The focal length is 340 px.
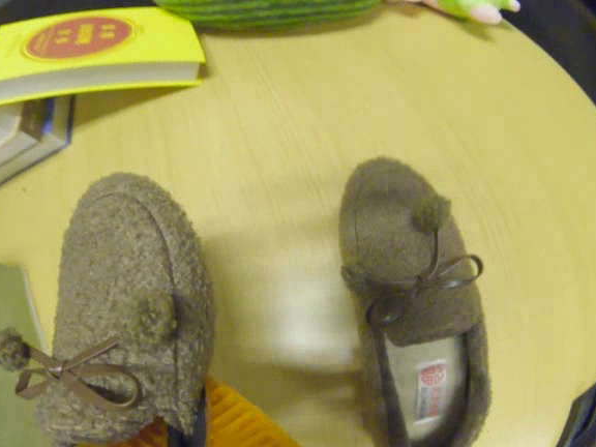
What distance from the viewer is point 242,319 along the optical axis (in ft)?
0.84

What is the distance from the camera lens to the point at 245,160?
315 millimetres

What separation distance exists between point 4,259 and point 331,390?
408mm

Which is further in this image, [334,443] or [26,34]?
[26,34]

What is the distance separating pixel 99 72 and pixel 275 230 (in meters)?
0.26

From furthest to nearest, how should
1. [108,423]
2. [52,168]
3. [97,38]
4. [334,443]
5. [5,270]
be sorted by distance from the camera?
[52,168] → [97,38] → [5,270] → [334,443] → [108,423]

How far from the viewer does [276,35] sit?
38.9cm

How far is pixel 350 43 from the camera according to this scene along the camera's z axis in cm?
37.0

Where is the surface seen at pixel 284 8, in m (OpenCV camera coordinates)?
(0.012, -0.279, 0.316)

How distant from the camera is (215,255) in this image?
0.28 meters

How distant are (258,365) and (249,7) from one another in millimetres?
413

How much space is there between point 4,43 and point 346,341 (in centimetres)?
53.1

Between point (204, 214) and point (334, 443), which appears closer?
point (334, 443)

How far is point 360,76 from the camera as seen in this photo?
346mm

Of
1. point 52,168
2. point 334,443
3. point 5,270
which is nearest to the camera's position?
point 334,443

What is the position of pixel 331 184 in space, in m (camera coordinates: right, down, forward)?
(0.031, -0.039, 0.297)

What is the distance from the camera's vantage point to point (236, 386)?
0.761 ft

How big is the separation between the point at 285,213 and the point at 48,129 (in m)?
0.32

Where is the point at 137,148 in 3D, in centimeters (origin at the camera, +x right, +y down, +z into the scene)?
(-17.2, -10.0, 33.8)

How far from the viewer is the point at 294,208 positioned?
11.45 inches

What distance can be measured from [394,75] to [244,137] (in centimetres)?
19.6

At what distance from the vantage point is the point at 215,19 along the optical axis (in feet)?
1.11

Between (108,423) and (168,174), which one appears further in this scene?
(168,174)
